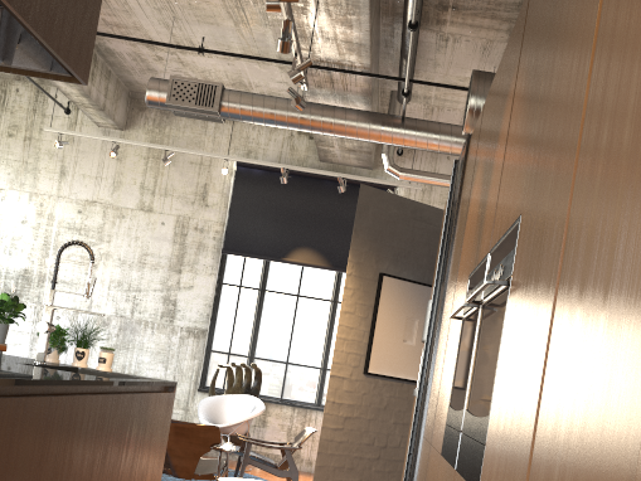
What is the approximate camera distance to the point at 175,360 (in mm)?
16840

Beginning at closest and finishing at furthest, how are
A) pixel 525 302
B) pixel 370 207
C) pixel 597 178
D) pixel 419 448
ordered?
pixel 597 178 → pixel 525 302 → pixel 419 448 → pixel 370 207

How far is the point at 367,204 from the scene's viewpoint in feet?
31.6

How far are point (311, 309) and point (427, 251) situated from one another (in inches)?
276

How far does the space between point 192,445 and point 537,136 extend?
343 inches

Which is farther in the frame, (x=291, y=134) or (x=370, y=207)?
(x=291, y=134)

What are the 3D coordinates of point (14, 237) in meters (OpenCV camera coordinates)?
(-4.64, -0.03, 17.20)

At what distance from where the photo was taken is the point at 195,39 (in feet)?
45.8

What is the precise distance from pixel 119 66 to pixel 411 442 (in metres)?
9.96

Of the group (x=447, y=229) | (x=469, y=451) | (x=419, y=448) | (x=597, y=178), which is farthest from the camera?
(x=447, y=229)

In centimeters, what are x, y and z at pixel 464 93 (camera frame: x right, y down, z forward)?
(182, -184, 1428)

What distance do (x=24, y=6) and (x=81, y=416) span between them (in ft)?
6.26

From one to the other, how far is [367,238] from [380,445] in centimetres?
183

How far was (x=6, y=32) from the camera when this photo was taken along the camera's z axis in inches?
169

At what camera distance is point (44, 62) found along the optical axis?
4659mm

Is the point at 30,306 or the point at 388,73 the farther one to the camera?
the point at 30,306

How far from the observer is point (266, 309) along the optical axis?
1698cm

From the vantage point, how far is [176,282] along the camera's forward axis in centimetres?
1699

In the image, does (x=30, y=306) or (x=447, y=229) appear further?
(x=30, y=306)

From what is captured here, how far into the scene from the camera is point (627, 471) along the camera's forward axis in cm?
137

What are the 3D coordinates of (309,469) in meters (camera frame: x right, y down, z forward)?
(-0.17, 3.42, 16.52)

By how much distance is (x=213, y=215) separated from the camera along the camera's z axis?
17.1 m

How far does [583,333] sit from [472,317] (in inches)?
98.2
